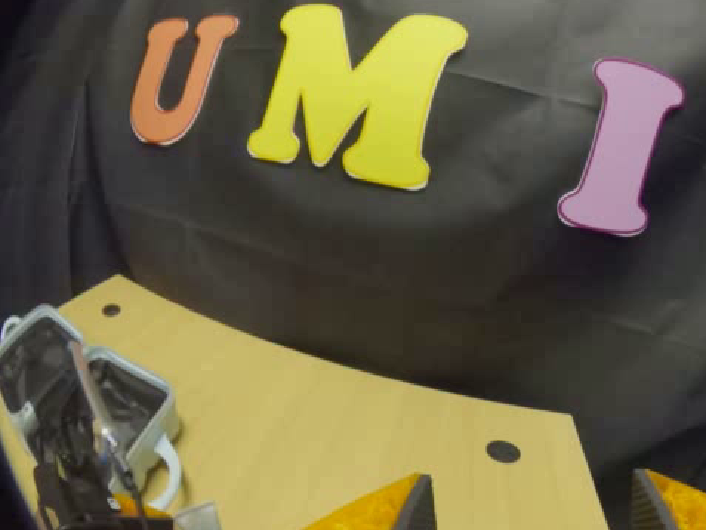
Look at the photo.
[request] Depth to the surface at column 406, row 345, please.
1) 0.235 m 2) 0.363 m 3) 0.866 m 4) 0.561 m
[reply] 3)
[request] Depth to the surface at column 315, row 185, please.
1) 1.804 m 2) 0.825 m 3) 3.944 m
[reply] 2)
[request] Depth to the surface at column 135, row 329, please.
1) 0.532 m 2) 0.937 m 3) 0.171 m 4) 0.302 m
[reply] 2)
[request] Depth to the surface at column 376, row 128, please.
1) 0.498 m 2) 0.774 m
[reply] 2)
[request] Depth to the surface at column 409, row 119, please.
1) 0.758 m 2) 0.446 m 3) 0.262 m 4) 1.288 m
[reply] 1)
[request] Depth to the surface at column 422, row 76, please.
1) 0.736 m 2) 0.378 m
[reply] 1)
[request] From where this photo was taken, how far away is the surface at column 387, row 126?
1) 0.212 m 2) 0.769 m 3) 0.404 m
[reply] 2)
[request] I'd like to know the distance between the surface at column 315, row 185 and the surface at column 409, row 119.
1) 0.198 m 2) 0.096 m 3) 0.046 m
[reply] 1)
